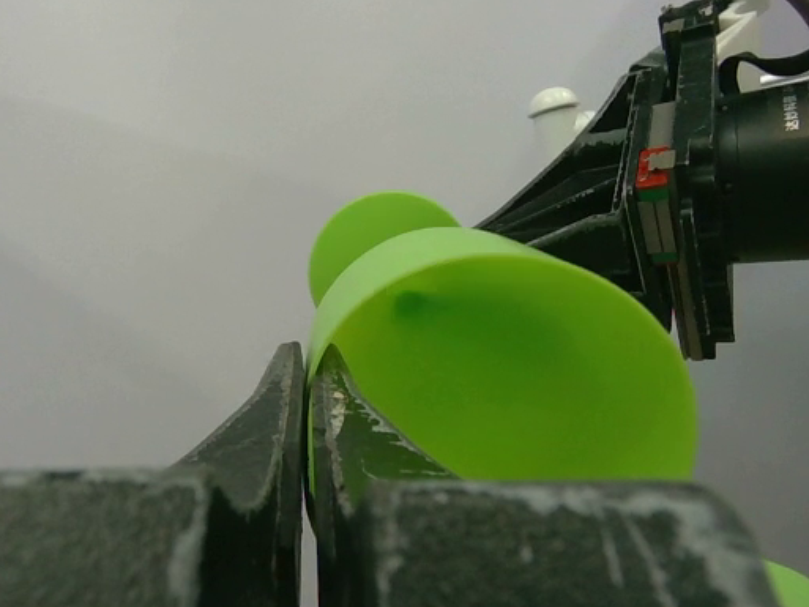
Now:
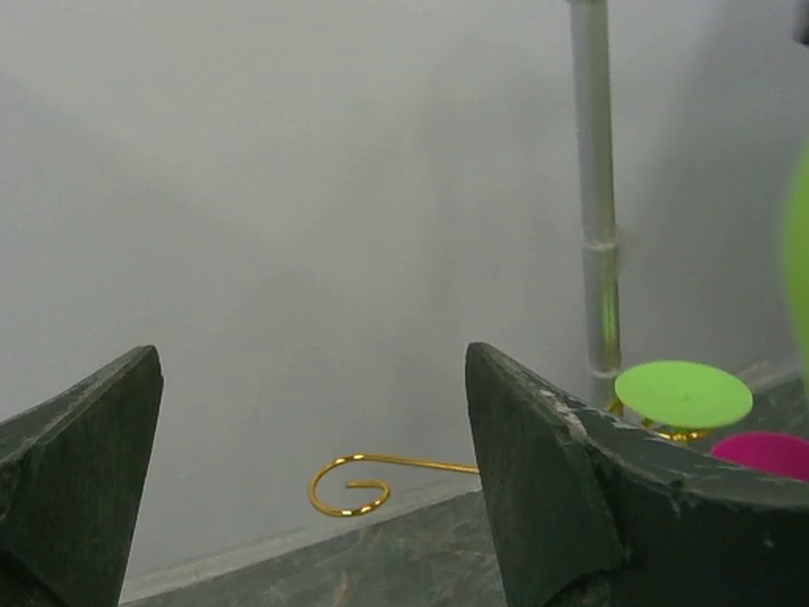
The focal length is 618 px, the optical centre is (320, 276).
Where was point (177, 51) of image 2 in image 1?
[202, 249]
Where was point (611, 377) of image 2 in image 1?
hidden
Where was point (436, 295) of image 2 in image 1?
hidden
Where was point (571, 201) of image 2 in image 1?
hidden
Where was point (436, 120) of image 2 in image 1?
hidden
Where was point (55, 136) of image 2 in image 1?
[83, 325]
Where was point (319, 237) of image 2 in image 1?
hidden
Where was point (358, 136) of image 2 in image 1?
hidden
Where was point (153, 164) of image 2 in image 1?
[172, 353]
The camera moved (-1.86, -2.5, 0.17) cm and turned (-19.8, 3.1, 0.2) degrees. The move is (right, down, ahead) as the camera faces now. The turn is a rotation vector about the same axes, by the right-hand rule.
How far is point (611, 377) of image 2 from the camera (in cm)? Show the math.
Same point in image 1: hidden, so can't triangulate
Estimated depth ≈ 44.3 cm
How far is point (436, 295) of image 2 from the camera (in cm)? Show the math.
Same point in image 1: hidden, so can't triangulate
Estimated depth ≈ 63.7 cm
